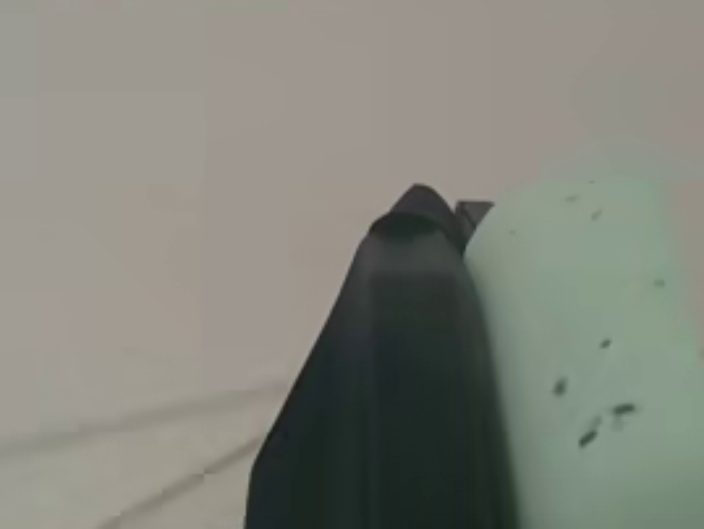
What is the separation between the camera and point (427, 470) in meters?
0.07

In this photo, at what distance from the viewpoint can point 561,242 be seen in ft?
0.27

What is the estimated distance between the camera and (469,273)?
8.3cm

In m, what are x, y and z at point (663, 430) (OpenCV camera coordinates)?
(0.020, 0.011, 0.067)

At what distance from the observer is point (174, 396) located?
1.038 ft

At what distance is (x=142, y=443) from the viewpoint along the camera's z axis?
1.007ft

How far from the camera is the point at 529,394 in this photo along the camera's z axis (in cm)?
7.3

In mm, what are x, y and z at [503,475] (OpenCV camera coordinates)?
(10, 14, 70)

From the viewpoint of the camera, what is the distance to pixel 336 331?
7.8 centimetres

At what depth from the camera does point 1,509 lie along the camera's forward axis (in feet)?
1.01

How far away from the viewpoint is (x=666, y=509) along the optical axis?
6.4 cm

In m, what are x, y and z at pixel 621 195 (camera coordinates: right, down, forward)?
(0.023, -0.006, 0.089)
